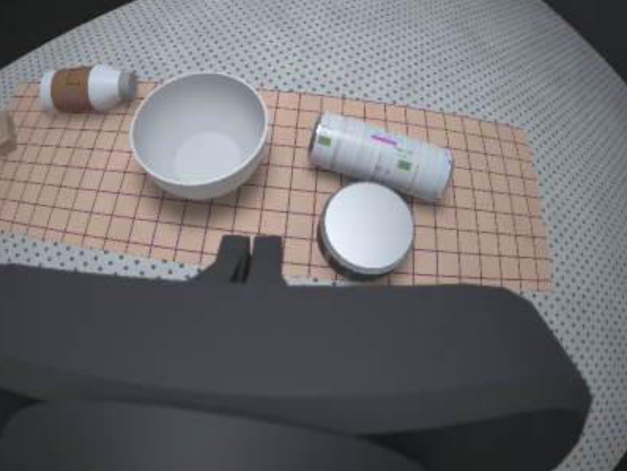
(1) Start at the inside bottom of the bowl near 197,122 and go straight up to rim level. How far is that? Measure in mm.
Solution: 63
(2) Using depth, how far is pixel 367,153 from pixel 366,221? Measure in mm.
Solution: 60
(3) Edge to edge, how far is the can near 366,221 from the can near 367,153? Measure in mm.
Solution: 5
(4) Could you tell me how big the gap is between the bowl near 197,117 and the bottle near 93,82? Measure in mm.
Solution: 56
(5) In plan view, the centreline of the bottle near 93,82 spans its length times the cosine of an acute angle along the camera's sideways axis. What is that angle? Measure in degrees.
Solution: 2
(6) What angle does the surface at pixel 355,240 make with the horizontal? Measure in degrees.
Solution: 0
